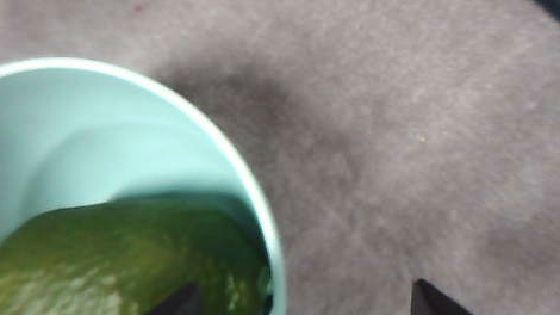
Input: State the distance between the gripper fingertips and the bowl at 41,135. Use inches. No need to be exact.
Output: 4 in
